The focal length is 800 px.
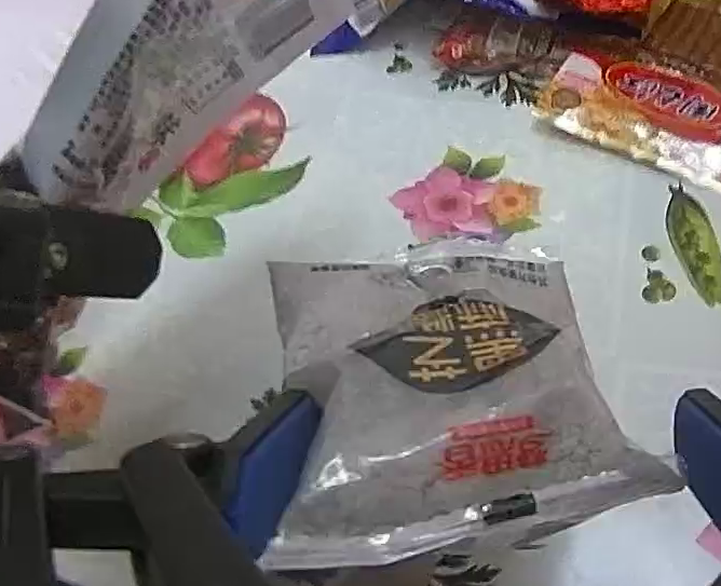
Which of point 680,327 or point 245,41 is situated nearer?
point 245,41

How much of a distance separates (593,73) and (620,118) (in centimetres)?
2.7

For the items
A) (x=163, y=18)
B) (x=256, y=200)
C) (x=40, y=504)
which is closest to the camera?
(x=40, y=504)

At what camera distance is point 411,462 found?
0.127m

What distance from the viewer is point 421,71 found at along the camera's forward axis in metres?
0.363

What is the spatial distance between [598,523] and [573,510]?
0.355ft

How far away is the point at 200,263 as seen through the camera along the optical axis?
0.309m

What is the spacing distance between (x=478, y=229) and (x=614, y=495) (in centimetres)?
18.3

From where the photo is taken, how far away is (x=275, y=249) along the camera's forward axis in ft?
1.012

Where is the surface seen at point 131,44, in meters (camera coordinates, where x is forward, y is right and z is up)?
(0.156, -0.049, 0.050)

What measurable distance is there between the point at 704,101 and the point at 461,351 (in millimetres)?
234

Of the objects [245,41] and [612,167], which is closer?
[245,41]

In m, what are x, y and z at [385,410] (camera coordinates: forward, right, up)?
(0.134, 0.004, -0.020)

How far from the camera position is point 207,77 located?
6.95 inches

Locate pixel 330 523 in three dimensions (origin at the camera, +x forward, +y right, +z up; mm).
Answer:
(126, -6, -37)

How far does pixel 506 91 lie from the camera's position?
34.5 cm

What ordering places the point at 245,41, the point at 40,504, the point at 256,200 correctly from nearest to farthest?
the point at 40,504 → the point at 245,41 → the point at 256,200

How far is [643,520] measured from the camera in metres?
0.221

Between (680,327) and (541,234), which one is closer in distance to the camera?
(680,327)

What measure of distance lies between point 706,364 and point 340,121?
18.9 cm

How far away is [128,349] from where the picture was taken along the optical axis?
0.949 ft

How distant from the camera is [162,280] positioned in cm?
30.7

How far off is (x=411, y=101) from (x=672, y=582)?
9.12 inches
